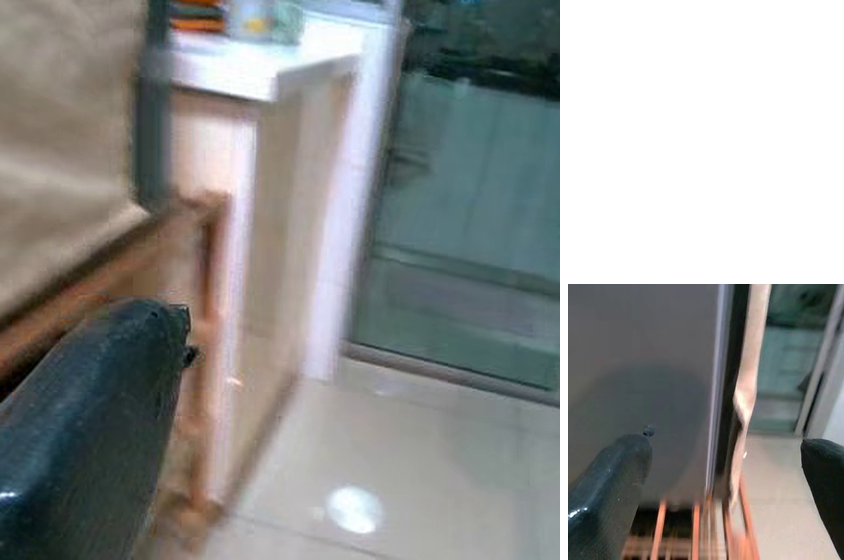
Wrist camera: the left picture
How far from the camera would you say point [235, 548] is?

39.2 in

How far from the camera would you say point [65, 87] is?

18.0 in

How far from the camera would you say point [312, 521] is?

40.9 in

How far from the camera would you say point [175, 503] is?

37.2 in

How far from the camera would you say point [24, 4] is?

15.8 in

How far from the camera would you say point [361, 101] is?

44.1 in

